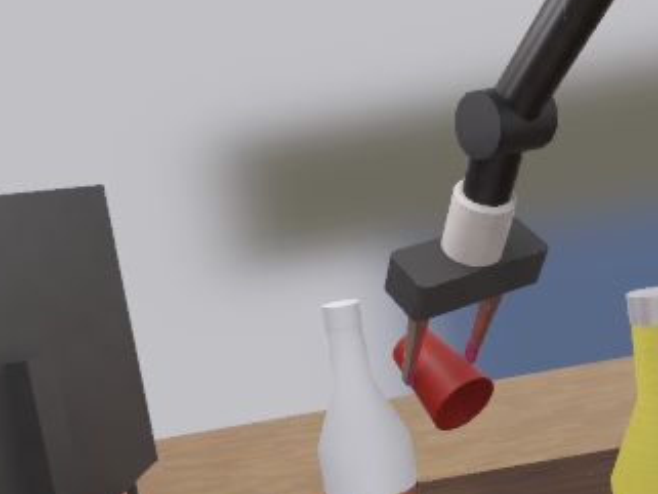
Q: Straight-line distance, the point at (33,464) to the cup at pixel (445,378) (cm)?
A: About 40.9 centimeters, straight-line.
Q: Range to the cup at pixel (445,378) (cm)?
A: Estimated at 89.0 centimeters.
Q: Checking: how far is the point at (33,464) from my camera right now (cm)?
A: 86.5 centimeters.
Q: Is the point at (443,413) more than 50 centimeters from where the picture was taken? Yes or no?
A: yes
Q: Compare the point at (13,460) with the point at (136,372): which one is closer to the camera?
A: I'd say the point at (13,460).
Q: Say whether the point at (134,458) is located less than 79 centimeters from the camera that shot this. Yes or no?
A: no
Q: Which is nearer to the camera, would you say: the point at (423,353) or the point at (142,447)?
A: The point at (423,353).
Q: If you stretched a string from the point at (13,460) straight to the point at (142,447), how long would it be (cm)?
A: Straight line: 31.3 centimeters.
